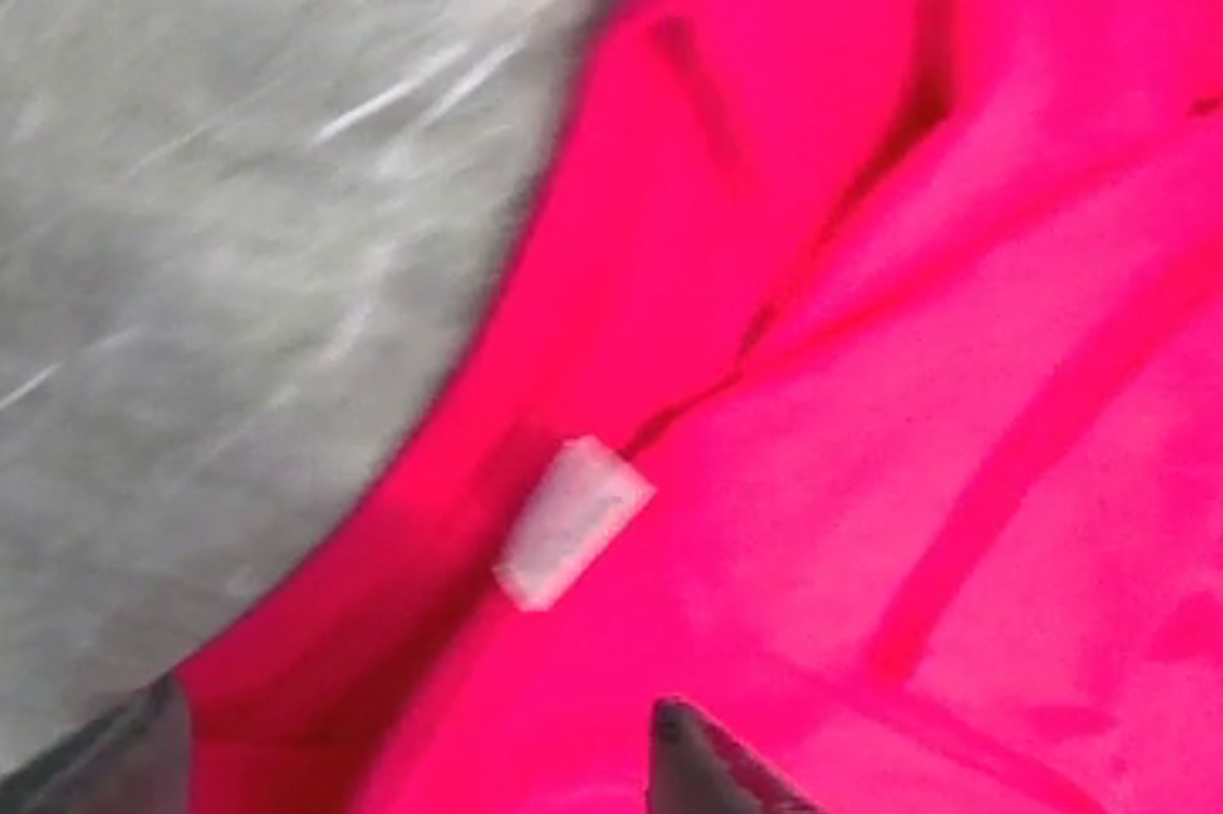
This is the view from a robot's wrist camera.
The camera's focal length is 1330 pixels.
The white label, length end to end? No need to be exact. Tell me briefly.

Somewhere around 3 centimetres.

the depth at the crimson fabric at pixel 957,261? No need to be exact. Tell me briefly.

Looks like 24 centimetres.

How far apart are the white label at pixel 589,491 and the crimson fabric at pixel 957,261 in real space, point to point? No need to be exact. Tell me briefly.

Best guess: 9 centimetres.

